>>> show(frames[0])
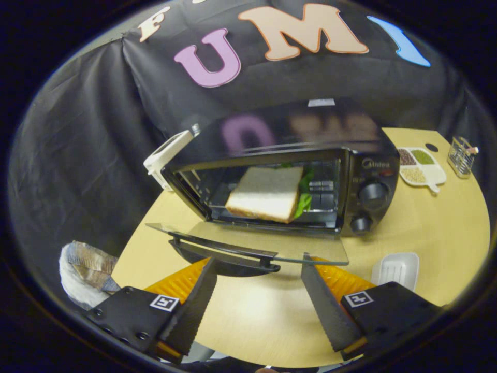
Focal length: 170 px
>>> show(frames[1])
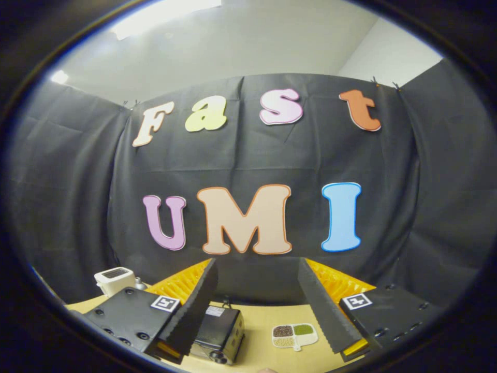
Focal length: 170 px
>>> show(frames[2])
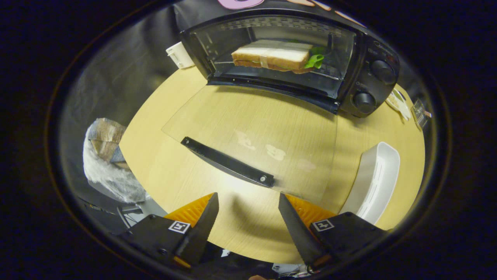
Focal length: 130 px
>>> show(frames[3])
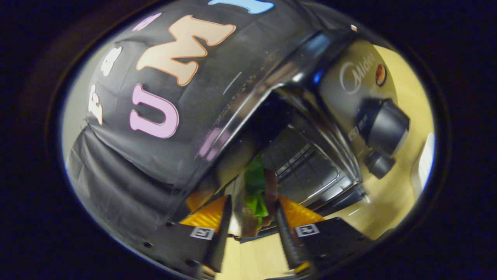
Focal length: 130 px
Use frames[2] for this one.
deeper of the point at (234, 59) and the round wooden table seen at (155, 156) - The round wooden table seen at (155, 156)
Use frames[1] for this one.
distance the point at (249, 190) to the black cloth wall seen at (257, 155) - 17 cm
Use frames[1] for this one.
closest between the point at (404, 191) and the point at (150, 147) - The point at (404, 191)
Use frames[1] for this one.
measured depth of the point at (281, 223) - 61 cm
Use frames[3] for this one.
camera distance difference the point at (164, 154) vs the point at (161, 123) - 10 cm
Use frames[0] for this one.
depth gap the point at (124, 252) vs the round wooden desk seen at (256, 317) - 25 cm
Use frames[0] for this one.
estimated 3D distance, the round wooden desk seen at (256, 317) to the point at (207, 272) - 18 cm
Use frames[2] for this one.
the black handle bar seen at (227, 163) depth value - 16 cm
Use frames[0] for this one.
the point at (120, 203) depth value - 66 cm
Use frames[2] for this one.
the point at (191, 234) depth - 6 cm
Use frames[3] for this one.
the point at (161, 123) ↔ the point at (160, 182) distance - 44 cm
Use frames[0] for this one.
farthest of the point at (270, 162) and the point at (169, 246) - The point at (169, 246)
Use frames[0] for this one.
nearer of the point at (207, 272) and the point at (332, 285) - The point at (332, 285)
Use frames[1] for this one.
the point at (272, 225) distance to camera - 61 cm
